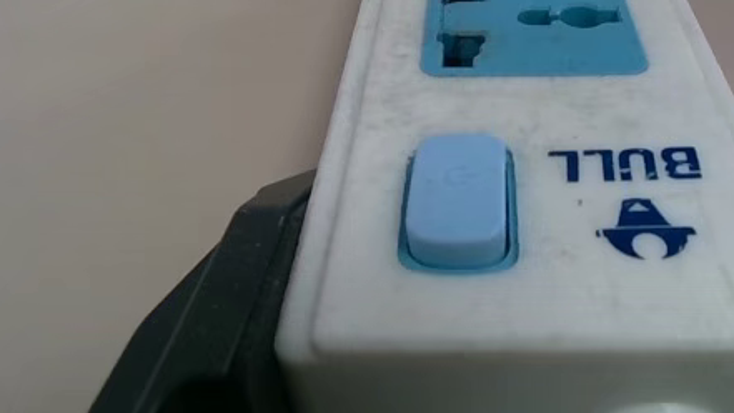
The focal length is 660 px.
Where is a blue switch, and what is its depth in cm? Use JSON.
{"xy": [458, 218], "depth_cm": 6.8}
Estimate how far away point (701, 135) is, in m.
0.080
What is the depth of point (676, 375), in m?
0.063
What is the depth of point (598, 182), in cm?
7.5
